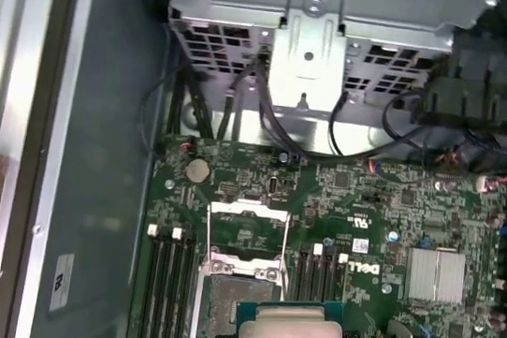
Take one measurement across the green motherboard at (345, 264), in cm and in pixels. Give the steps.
Physical span ≈ 30.2 cm
Edge pixels: (138, 262), (495, 267)
Apparent span = sqrt((495 - 138)^2 + (267 - 262)^2) = 357 px
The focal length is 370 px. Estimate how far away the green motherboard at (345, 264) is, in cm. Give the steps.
Distance = focal length * physical span / apparent span = 370 * 30.2 / 357 = 31.3 cm
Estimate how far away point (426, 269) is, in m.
0.302
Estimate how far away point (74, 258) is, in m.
0.215
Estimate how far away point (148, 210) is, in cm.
31.9
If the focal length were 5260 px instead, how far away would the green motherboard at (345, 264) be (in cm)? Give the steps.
Distance = focal length * physical span / apparent span = 5260 * 30.2 / 357 = 445.0 cm
